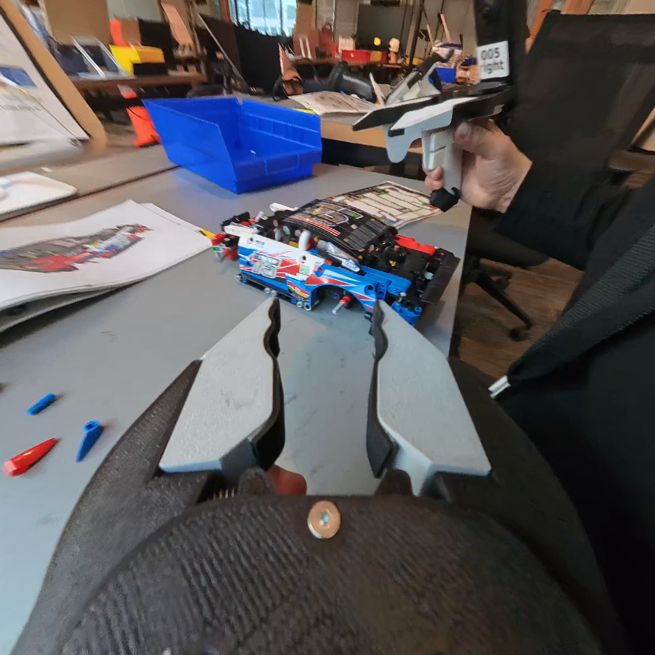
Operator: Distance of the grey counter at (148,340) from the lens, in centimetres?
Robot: 23.8
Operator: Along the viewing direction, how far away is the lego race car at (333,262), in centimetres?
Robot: 25.2
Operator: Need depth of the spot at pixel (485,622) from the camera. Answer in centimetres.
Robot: 3.9
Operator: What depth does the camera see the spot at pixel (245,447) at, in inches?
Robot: 2.6
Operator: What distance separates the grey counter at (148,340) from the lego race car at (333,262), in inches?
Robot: 6.9
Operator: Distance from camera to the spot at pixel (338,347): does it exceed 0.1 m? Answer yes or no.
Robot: yes
